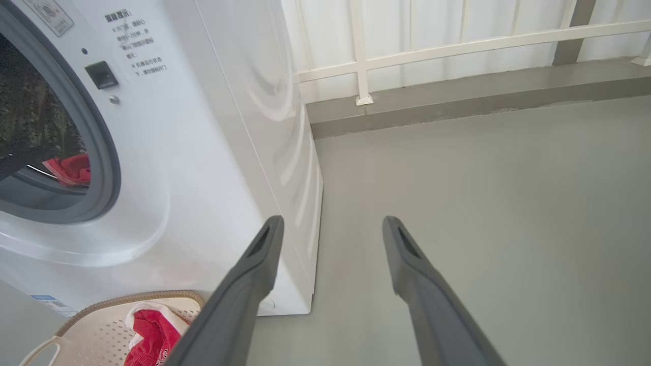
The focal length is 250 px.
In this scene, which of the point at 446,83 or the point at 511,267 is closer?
the point at 511,267

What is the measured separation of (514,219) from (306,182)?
48.1cm

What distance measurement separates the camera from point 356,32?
36.33 inches

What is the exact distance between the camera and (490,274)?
0.479m

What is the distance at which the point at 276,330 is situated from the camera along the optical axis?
0.478m

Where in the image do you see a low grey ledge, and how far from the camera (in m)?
(457, 96), 0.961 m

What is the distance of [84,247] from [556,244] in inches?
33.74

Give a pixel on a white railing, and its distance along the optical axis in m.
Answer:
(361, 56), 0.974 m

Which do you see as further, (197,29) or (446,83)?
(446,83)

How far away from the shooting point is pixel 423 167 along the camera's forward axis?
30.71 inches

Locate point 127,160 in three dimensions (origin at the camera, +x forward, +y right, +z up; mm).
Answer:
(278, -221, 48)

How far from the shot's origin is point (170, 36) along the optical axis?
18.4cm

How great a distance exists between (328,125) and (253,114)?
75.6cm

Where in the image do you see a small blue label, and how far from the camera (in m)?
(51,304), 0.508 m

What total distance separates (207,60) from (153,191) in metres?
0.174

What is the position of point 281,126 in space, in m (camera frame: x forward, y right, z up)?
(0.414, -0.072, 0.127)

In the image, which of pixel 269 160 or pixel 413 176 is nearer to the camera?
pixel 269 160

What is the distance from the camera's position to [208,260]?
0.362 metres

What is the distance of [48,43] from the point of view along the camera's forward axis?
0.665 feet

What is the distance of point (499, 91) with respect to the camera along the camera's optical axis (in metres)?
0.936
